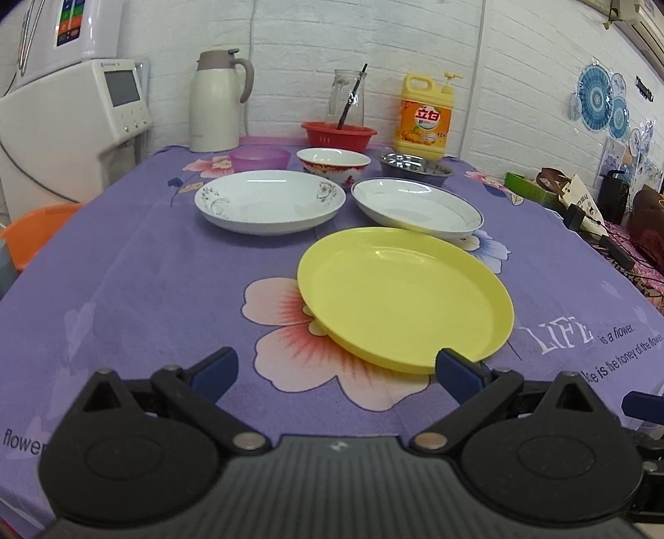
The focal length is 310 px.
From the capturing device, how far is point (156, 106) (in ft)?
2.142

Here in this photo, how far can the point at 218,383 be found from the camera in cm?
11.3

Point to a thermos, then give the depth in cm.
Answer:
[215,107], 59.4 cm

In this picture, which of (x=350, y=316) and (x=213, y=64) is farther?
(x=213, y=64)

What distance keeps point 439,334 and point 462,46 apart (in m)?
0.933

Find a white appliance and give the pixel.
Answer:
[71, 120]

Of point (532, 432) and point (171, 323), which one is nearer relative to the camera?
point (532, 432)

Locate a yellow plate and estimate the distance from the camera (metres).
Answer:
(404, 295), 0.261 metres

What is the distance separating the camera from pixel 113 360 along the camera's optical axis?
0.529ft

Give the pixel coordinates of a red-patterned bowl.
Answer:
(333, 162)

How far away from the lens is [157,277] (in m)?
0.242

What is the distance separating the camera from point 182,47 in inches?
22.71

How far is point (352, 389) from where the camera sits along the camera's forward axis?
179mm

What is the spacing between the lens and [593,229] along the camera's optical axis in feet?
2.423

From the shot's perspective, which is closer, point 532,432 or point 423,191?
point 532,432

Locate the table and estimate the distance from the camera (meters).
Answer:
(124, 290), 0.219 meters

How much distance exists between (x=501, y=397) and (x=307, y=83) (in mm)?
864

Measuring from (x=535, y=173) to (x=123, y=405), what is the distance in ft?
4.321

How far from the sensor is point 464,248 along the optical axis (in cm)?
35.5

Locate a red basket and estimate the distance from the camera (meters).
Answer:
(339, 132), 0.635 meters

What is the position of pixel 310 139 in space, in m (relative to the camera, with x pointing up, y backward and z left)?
(0.326, -0.692, 0.079)

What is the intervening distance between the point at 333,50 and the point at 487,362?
2.734ft

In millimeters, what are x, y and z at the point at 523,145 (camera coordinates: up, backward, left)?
(478, -924, -664)
